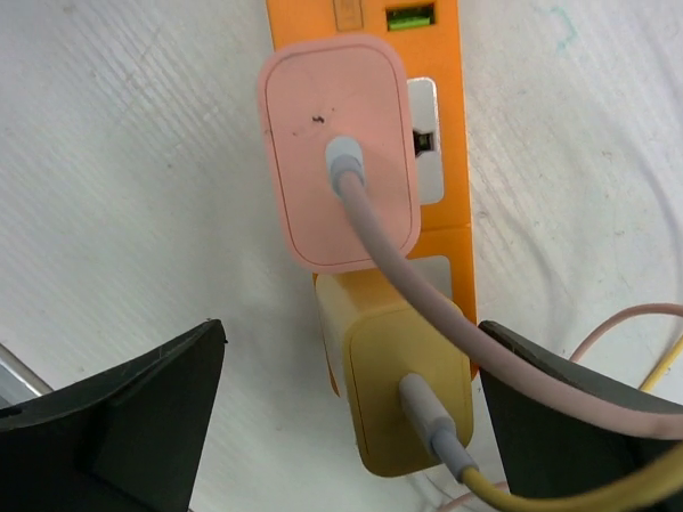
> Give the lateral move that would center the gripper on the orange socket strip at pixel (429, 48). (Unit: cm)
2.1 cm to the right
> Determine the axial distance between the fingertips and the orange socket strip at pixel (429, 48). (Unit: cm)
3.9 cm
